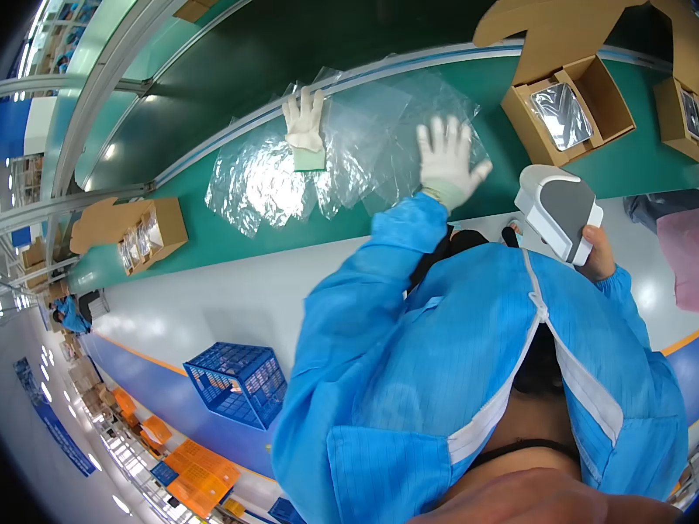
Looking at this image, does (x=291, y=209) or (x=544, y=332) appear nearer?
(x=544, y=332)

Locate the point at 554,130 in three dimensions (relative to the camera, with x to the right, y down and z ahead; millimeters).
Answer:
(1817, -1162, 1655)

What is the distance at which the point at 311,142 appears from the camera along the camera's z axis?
49.7cm

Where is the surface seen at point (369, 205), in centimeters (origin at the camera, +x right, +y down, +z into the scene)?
(3.7, -10.8, 50.7)

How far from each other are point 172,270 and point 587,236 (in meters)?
1.169

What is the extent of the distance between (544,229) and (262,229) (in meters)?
0.568

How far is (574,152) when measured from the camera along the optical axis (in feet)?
0.903

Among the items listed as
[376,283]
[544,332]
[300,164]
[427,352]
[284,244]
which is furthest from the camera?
[284,244]

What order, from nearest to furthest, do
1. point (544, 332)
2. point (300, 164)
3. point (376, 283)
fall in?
point (544, 332)
point (376, 283)
point (300, 164)

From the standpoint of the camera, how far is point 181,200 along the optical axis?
0.719 meters

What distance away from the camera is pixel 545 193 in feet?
0.739

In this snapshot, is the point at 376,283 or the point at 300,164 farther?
the point at 300,164

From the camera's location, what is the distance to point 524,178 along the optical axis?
284 millimetres

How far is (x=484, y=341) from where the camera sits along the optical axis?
0.583 feet

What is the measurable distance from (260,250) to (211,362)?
1707 millimetres

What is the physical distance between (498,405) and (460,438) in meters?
0.029

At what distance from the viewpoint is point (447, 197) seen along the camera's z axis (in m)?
0.402

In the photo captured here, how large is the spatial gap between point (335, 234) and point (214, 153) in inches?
16.69

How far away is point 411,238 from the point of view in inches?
14.58

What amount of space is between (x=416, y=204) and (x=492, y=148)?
20.0 centimetres

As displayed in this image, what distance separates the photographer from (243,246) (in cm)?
66.7

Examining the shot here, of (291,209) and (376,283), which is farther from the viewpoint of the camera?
(291,209)

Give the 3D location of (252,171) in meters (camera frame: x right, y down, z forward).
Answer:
(-0.233, -0.213, 0.586)
